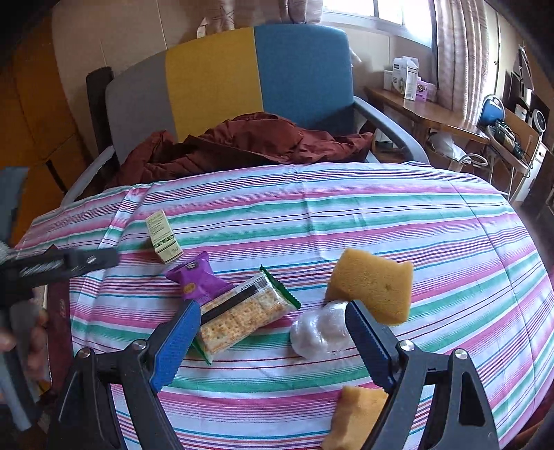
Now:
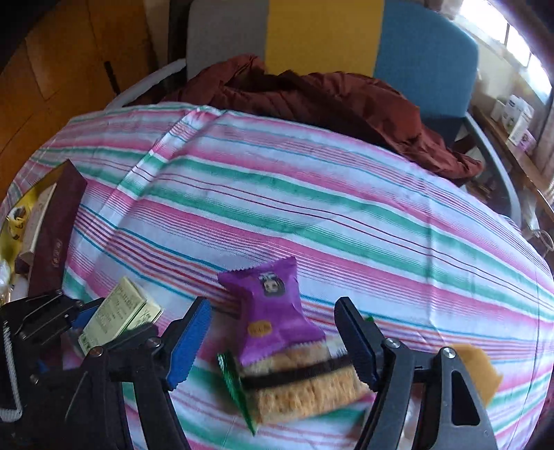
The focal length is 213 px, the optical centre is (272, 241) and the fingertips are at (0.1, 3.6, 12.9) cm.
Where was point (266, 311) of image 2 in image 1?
[190, 278]
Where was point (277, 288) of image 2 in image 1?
[194, 265]
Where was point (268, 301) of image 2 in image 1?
[190, 272]
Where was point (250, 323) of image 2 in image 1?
[184, 287]
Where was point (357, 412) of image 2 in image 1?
[284, 335]
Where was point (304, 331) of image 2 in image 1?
[218, 284]
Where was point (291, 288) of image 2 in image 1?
[203, 264]
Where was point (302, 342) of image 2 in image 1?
[220, 294]
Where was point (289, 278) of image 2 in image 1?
[201, 260]
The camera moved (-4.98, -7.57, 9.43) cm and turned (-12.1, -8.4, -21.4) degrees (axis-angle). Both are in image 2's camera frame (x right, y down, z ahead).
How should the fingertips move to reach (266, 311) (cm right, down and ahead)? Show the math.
In image 1: (190, 278)
Lens distortion: small
Corrected for the turn = (190, 278) rotated by (12.1, 8.4, 21.4) degrees = (224, 208)
Parallax in y = 208 - 311 = -103 px
Pixels from centre = 208 - 241 = -33 px
Depth = (focal length * move down - pixels from centre * move ahead) / parallax = (213 * (-7.57) - (-33) * 9.43) / (-103) = (-1612.41 - (-311.19)) / (-103) = -1301.22 / (-103) = 12.6 cm
Right of the camera ~ -0.4 cm
Down from the camera ~ 4.3 cm
Offset = (right, down, depth) - fingertips = (-0.4, 4.3, 12.6) - (0.1, 3.6, 12.9) = (-0.5, 0.7, -0.3) cm
Between the fingers? yes
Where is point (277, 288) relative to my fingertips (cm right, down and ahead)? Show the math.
In image 1: (194, 265)
Lens distortion: small
Corrected for the turn = (194, 265) rotated by (12.1, 8.4, 21.4) degrees = (232, 197)
Parallax in y = 197 - 288 = -91 px
Pixels from centre = 197 - 241 = -44 px
Depth = (focal length * move down - pixels from centre * move ahead) / parallax = (213 * (-7.57) - (-44) * 9.43) / (-91) = (-1612.41 - (-414.92)) / (-91) = -1197.49 / (-91) = 13.2 cm
Right of the camera = (x - centre x) * depth / focal length = (277 - 272) * 13.2 / 213 = 0.3 cm
Down from the camera = (y - centre y) * depth / focal length = (288 - 241) * 13.2 / 213 = 2.9 cm
Offset = (right, down, depth) - fingertips = (0.3, 2.9, 13.2) - (0.1, 3.6, 12.9) = (0.2, -0.7, 0.3) cm
Between the fingers? yes
